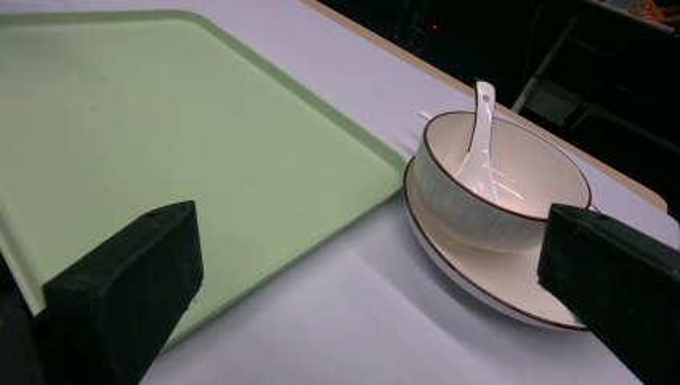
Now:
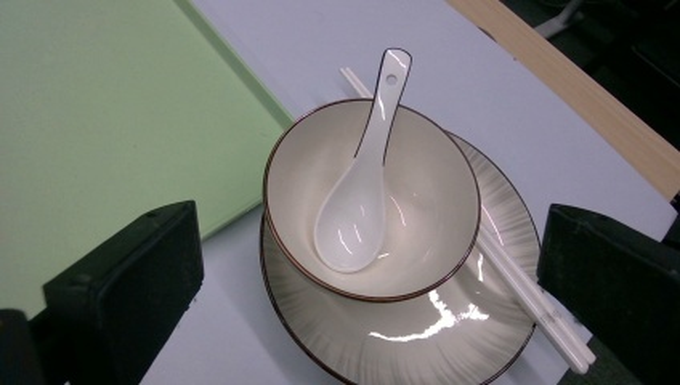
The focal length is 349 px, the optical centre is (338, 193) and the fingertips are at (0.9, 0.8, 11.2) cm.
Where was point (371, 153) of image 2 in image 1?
[480, 148]
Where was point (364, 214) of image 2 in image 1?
[483, 188]
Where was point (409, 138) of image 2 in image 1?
[502, 142]
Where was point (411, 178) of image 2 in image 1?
[510, 170]
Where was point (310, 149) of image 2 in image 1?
[436, 145]
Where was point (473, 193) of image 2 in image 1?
[574, 171]
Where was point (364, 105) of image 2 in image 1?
[468, 116]
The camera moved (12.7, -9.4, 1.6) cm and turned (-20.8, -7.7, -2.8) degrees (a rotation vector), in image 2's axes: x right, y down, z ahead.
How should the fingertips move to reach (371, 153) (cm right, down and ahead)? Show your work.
Same point in image 1: (480, 148)
Lens distortion: small
With the camera's turn undone = (480, 148) rotated by (20.8, 7.7, 2.8) degrees = (567, 7)
Parallax in x = 567 - 371 = 196 px
Pixels from centre = 567 - 338 = 229 px
Depth = (focal length * move right - pixels from centre * move ahead) / parallax = (349 * 12.7 - 229 * 1.6) / 196 = (4432.3 - 366.4) / 196 = 4065.9 / 196 = 20.7 cm
Right of the camera = (x - centre x) * depth / focal length = (371 - 338) * 20.7 / 349 = 2.0 cm
Down from the camera = (y - centre y) * depth / focal length = (153 - 193) * 20.7 / 349 = -2.4 cm
Offset = (right, down, depth) - fingertips = (2.0, -2.4, 20.7) - (0.9, 0.8, 11.2) = (1.1, -3.2, 9.5) cm
Between the fingers? no
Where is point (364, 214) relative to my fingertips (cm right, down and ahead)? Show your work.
Same point in image 1: (483, 188)
Lens distortion: small
With the camera's turn undone = (483, 188) rotated by (20.8, 7.7, 2.8) degrees = (559, 59)
Parallax in x = 559 - 364 = 195 px
Pixels from centre = 559 - 338 = 221 px
Depth = (focal length * move right - pixels from centre * move ahead) / parallax = (349 * 12.7 - 221 * 1.6) / 195 = (4432.3 - 353.6) / 195 = 4078.7 / 195 = 20.9 cm
Right of the camera = (x - centre x) * depth / focal length = (364 - 338) * 20.9 / 349 = 1.6 cm
Down from the camera = (y - centre y) * depth / focal length = (214 - 193) * 20.9 / 349 = 1.3 cm
Offset = (right, down, depth) - fingertips = (1.6, 1.3, 20.9) - (0.9, 0.8, 11.2) = (0.7, 0.5, 9.7) cm
Between the fingers? no
